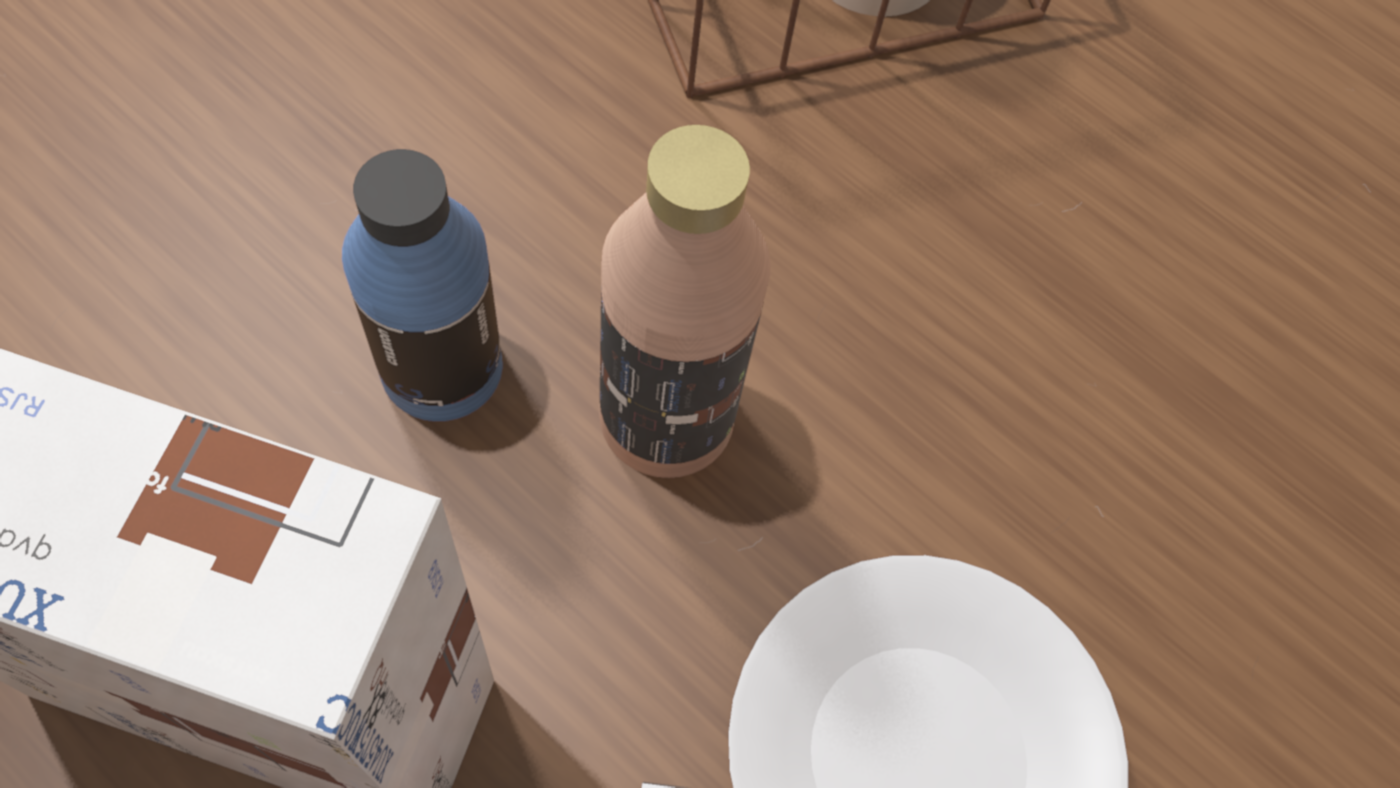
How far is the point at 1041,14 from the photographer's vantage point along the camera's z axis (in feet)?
2.127

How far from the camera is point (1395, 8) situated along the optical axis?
67.4 centimetres

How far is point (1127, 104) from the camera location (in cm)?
63.4

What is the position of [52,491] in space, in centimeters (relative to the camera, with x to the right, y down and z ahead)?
(-15.4, 2.3, 31.1)

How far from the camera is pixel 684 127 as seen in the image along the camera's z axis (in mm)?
391

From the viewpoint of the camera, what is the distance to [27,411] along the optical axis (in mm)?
319

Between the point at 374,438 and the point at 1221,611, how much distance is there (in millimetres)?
349

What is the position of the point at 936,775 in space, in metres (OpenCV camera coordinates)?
(0.088, 0.142, 0.488)

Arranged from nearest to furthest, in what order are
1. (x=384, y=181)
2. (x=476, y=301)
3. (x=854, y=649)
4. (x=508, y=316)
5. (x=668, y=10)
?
1. (x=384, y=181)
2. (x=476, y=301)
3. (x=854, y=649)
4. (x=508, y=316)
5. (x=668, y=10)

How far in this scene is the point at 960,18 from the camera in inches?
24.87

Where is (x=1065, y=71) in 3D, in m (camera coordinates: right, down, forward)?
(0.179, -0.158, 0.640)

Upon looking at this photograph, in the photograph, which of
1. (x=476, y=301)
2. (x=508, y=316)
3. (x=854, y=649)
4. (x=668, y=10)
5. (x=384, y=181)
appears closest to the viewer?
(x=384, y=181)

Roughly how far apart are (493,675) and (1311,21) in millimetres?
518

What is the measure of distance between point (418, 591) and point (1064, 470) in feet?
1.036

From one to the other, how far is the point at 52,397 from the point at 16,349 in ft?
0.815

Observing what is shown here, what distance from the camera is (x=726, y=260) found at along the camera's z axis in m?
0.407

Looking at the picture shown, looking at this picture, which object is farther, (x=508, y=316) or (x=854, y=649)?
(x=508, y=316)

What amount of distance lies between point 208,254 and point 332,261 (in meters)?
0.052

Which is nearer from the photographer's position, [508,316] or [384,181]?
[384,181]

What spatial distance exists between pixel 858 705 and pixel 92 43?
1.486 ft

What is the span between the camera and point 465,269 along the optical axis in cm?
45.6

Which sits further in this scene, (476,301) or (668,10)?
(668,10)

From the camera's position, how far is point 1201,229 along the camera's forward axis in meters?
0.606
